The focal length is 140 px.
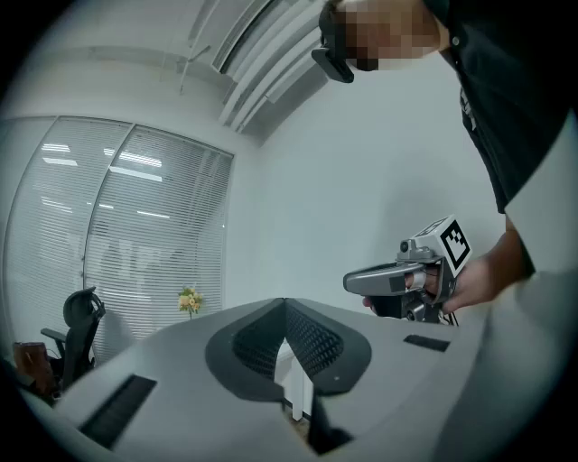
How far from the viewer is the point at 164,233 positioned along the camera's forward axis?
0.837m

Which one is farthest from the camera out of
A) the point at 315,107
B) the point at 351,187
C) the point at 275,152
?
the point at 275,152

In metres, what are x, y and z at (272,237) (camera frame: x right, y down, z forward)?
(-0.139, 0.055, 1.134)

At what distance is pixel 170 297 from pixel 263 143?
2.033 metres

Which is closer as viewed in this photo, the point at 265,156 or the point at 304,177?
the point at 304,177

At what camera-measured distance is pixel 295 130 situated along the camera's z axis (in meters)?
1.165

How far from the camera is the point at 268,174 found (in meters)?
1.369

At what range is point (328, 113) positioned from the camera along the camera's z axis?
2.910ft

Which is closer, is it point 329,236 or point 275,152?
point 329,236

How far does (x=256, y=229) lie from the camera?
1356 mm

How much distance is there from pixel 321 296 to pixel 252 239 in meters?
0.869

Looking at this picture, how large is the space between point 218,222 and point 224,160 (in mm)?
722

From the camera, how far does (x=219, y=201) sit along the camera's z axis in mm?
1198

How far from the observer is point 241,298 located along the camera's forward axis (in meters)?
1.117

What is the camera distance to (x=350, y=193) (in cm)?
69.0

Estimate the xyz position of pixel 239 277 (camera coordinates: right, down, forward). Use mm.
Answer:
(-443, 419, 1156)

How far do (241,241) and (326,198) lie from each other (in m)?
0.865

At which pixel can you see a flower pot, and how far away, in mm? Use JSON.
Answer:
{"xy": [190, 300], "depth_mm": 756}
